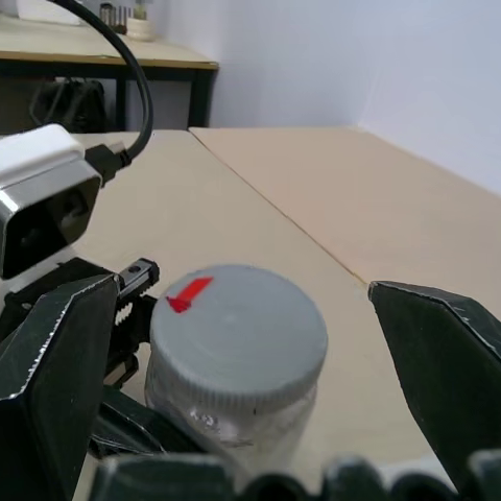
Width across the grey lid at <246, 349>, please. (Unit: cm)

From the image, the width of the grey lid at <246, 349> is estimated at 4.8 cm.

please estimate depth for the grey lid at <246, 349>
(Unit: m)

The grey lid at <246, 349> is at a depth of 0.112 m.

